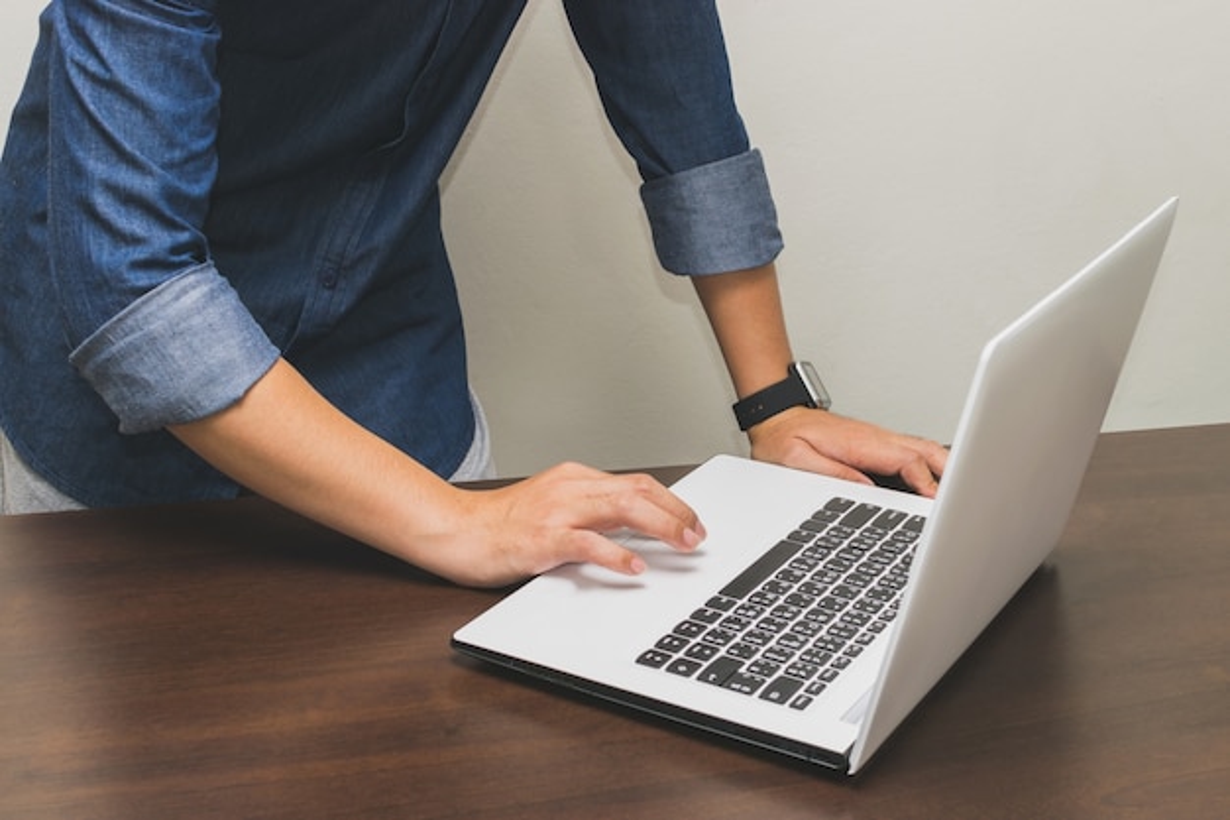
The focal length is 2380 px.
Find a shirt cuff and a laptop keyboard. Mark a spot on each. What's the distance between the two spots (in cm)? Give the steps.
Shirt cuff: pixel (177, 352), depth ≈ 147.0 cm
Laptop keyboard: pixel (798, 606), depth ≈ 140.6 cm
Offset across the image ≈ 40.7 cm
Depth offset = 147.0 - 140.6 = 6.4 cm
Straight-line distance = √(offset across the image² + depth offset²) = √(40.7² + 6.4²) = 41.2 cm
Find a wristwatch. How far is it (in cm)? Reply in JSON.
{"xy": [784, 396], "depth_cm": 177.7}
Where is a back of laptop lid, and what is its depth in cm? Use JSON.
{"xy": [1012, 467], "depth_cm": 128.0}
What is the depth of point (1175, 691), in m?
1.361
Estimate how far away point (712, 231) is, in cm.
181.3
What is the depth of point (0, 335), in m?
1.765
